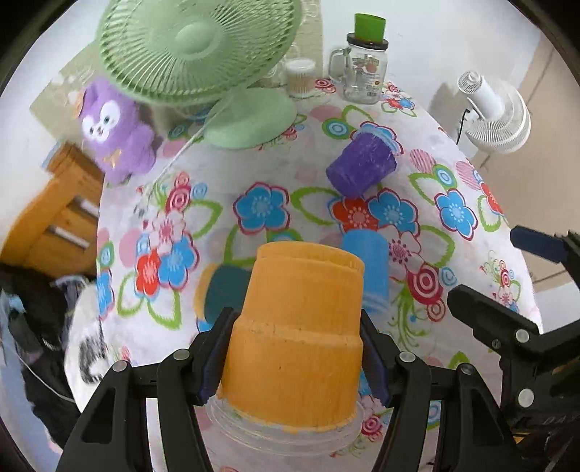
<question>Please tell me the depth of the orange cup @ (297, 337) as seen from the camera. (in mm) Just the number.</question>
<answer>74</answer>
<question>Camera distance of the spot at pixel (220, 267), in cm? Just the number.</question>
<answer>21.8</answer>
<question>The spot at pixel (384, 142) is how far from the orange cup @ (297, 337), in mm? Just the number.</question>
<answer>250</answer>
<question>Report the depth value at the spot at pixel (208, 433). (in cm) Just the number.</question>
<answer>20.2</answer>
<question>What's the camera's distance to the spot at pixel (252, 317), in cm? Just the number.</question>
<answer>8.4</answer>
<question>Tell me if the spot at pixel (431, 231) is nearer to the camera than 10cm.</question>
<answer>No.</answer>
